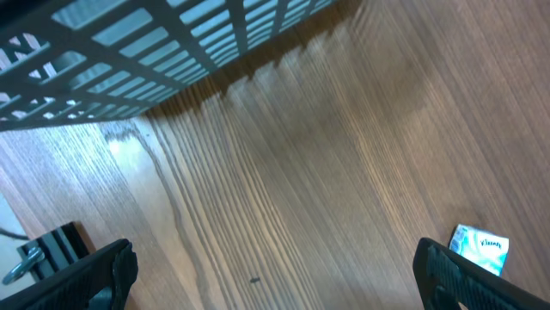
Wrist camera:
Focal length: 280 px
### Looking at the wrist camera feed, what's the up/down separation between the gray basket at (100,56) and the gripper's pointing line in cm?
up by 5.6

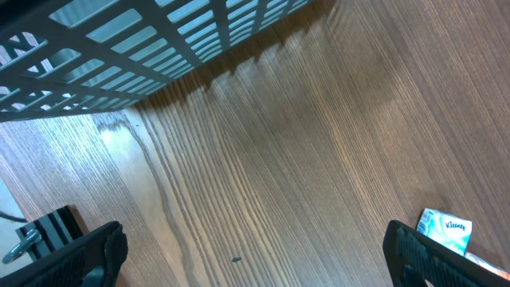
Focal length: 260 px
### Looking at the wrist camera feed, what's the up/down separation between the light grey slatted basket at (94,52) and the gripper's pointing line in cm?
up by 5.6

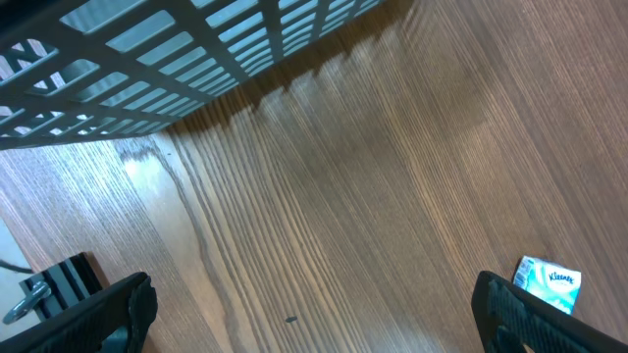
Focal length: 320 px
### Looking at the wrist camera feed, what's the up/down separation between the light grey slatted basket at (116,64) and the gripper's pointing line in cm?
up by 5.6

